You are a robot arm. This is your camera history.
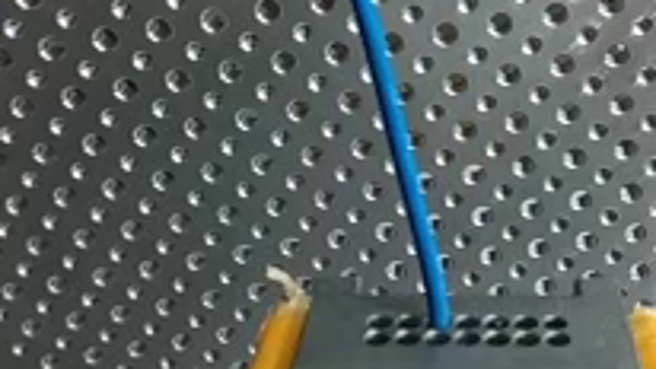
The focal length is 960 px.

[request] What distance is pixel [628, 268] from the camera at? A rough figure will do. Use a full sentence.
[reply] The photo places pixel [628, 268] at a depth of 389 mm.
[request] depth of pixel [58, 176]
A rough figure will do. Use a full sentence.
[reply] The distance from the camera to pixel [58, 176] comes out to 393 mm.
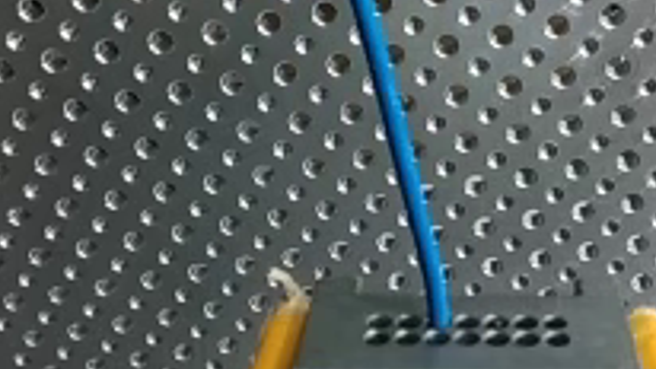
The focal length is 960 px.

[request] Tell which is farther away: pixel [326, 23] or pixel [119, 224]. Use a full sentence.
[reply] Of pixel [326, 23] and pixel [119, 224], the camera is farther from pixel [119, 224].
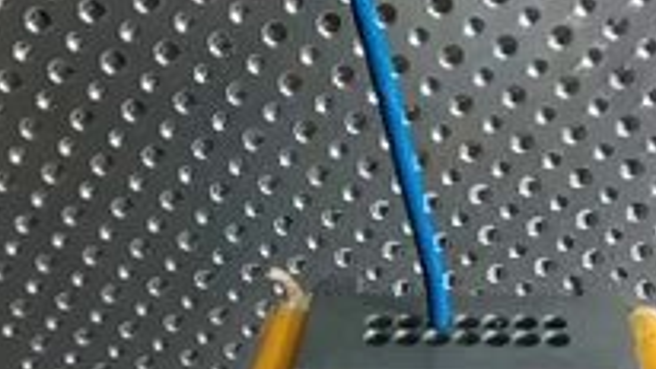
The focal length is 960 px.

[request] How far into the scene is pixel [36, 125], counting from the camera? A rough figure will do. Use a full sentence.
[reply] From where the picture was taken, pixel [36, 125] is about 383 mm away.
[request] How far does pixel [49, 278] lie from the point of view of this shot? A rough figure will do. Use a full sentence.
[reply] Seen from the camera, pixel [49, 278] lies at a depth of 418 mm.
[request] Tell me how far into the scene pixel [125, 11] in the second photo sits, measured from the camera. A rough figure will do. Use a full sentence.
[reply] The range from the camera to pixel [125, 11] in the second photo is 351 mm.
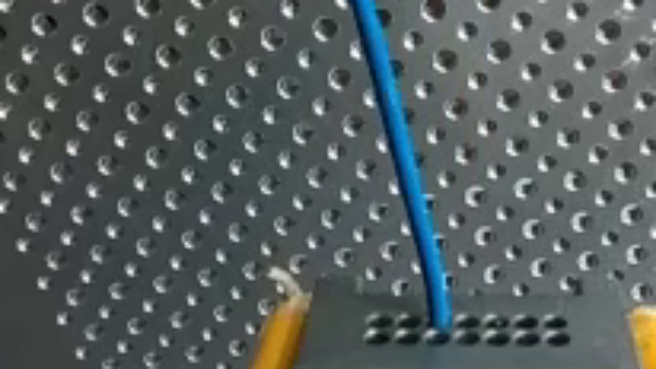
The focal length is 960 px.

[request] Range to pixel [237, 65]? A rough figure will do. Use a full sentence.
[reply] The camera is separated from pixel [237, 65] by 364 mm.
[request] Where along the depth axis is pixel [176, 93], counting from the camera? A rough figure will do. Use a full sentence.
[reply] The z-distance from the camera to pixel [176, 93] is 374 mm.
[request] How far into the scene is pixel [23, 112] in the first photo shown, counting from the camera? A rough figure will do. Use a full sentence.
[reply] The camera is separated from pixel [23, 112] in the first photo shown by 382 mm.
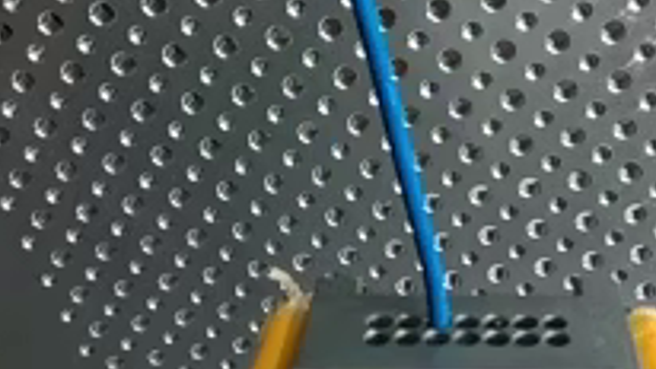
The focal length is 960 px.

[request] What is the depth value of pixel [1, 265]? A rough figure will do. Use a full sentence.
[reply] The camera sees pixel [1, 265] at a depth of 433 mm.
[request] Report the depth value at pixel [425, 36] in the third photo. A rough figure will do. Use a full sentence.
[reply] The distance between the lens and pixel [425, 36] in the third photo is 346 mm.
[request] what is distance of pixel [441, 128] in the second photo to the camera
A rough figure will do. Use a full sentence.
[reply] Pixel [441, 128] in the second photo sits 362 mm from the camera.
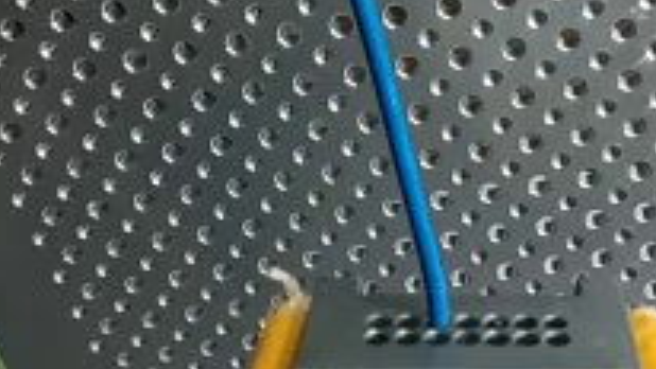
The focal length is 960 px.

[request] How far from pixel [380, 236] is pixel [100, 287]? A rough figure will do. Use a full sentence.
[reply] Pixel [100, 287] and pixel [380, 236] are 127 mm apart.
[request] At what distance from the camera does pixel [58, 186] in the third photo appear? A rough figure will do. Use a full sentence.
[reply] Pixel [58, 186] in the third photo is at a depth of 393 mm.
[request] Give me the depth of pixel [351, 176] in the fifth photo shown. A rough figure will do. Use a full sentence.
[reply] Pixel [351, 176] in the fifth photo shown lies at roughly 384 mm from the camera.
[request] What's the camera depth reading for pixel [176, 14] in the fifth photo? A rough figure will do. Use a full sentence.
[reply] Seen from the camera, pixel [176, 14] in the fifth photo lies at a depth of 358 mm.
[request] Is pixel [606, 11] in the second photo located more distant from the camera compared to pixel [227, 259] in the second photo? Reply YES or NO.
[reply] NO
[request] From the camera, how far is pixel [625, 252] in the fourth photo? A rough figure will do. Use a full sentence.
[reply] Measured from the camera, pixel [625, 252] in the fourth photo is 384 mm away.
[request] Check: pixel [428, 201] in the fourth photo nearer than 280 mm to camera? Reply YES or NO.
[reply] NO
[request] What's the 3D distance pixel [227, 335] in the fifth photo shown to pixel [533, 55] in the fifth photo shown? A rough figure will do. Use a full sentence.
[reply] From pixel [227, 335] in the fifth photo shown to pixel [533, 55] in the fifth photo shown it is 189 mm.
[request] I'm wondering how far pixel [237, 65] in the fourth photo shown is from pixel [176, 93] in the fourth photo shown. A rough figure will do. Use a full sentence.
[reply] Measured point to point, pixel [176, 93] in the fourth photo shown and pixel [237, 65] in the fourth photo shown are 27 mm apart.
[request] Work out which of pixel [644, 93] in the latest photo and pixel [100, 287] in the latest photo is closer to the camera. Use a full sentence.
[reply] Looking at pixel [644, 93] in the latest photo and pixel [100, 287] in the latest photo, what sits nearer the lens is pixel [644, 93] in the latest photo.
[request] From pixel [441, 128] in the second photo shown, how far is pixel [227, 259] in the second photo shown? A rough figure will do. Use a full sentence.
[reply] The estimated distance from pixel [227, 259] in the second photo shown to pixel [441, 128] in the second photo shown is 107 mm.
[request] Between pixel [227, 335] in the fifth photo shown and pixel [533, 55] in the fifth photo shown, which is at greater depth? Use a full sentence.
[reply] Seen from the camera, of pixel [227, 335] in the fifth photo shown and pixel [533, 55] in the fifth photo shown the further one is pixel [227, 335] in the fifth photo shown.
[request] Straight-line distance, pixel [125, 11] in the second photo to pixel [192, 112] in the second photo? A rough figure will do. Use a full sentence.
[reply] Going straight from pixel [125, 11] in the second photo to pixel [192, 112] in the second photo covers 44 mm.
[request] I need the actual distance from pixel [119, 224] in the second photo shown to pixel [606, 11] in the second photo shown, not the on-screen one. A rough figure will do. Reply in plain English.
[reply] Straight-line distance, pixel [119, 224] in the second photo shown to pixel [606, 11] in the second photo shown: 208 mm.
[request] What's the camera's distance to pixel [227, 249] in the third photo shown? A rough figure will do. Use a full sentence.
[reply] Seen from the camera, pixel [227, 249] in the third photo shown lies at a depth of 401 mm.
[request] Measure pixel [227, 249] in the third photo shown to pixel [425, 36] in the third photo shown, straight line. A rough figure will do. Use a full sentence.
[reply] The distance separating pixel [227, 249] in the third photo shown and pixel [425, 36] in the third photo shown is roughly 123 mm.
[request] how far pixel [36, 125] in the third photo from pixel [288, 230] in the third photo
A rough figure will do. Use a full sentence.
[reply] The distance of pixel [36, 125] in the third photo from pixel [288, 230] in the third photo is about 102 mm.
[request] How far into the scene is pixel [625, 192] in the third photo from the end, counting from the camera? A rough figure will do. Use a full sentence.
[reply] The estimated depth of pixel [625, 192] in the third photo from the end from the camera is 369 mm.
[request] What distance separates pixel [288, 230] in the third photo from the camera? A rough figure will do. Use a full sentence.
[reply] From the look of it, pixel [288, 230] in the third photo is 395 mm from the camera.
